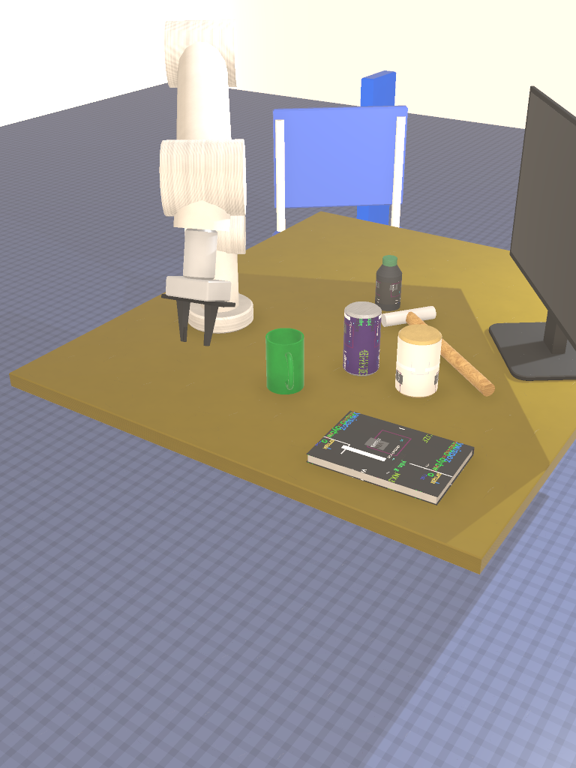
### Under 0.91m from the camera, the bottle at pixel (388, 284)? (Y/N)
N

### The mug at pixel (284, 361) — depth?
Around 1.52m

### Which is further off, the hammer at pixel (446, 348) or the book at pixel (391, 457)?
The hammer

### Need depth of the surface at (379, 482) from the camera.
Around 1.32m

